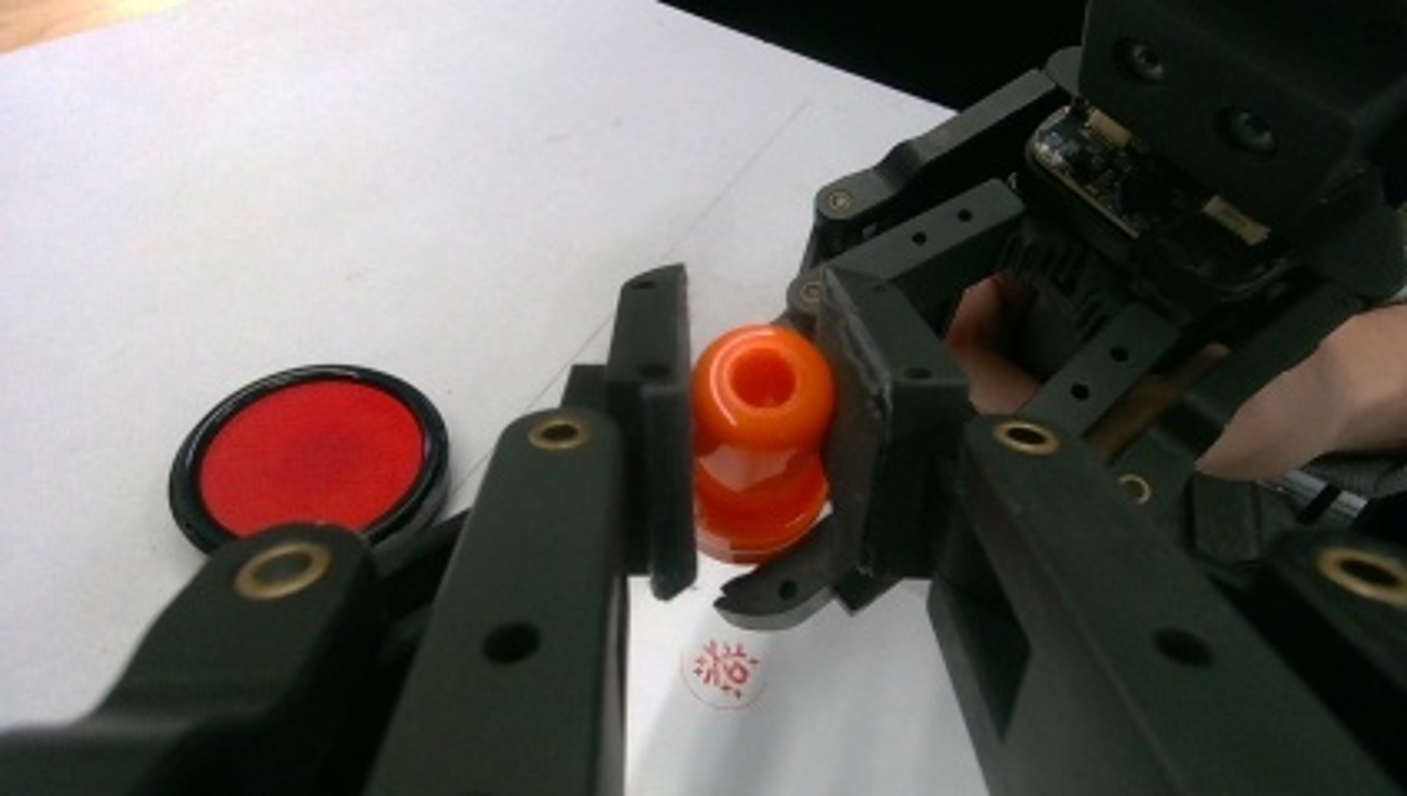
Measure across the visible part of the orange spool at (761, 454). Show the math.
True span ≈ 3.6 cm
Edges: (761, 326), (761, 558)
Span in the image = 558 - 326 = 232 px
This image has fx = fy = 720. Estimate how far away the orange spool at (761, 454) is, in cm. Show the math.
Depth = focal length × true span / span in the image = 720 × 3.6 / 232 = 11.2 cm
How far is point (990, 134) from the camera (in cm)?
14.3
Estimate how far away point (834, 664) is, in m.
0.197
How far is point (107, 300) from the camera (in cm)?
23.2
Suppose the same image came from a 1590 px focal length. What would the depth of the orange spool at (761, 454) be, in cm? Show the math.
Depth = focal length × true span / span in the image = 1590 × 3.6 / 232 = 24.7 cm
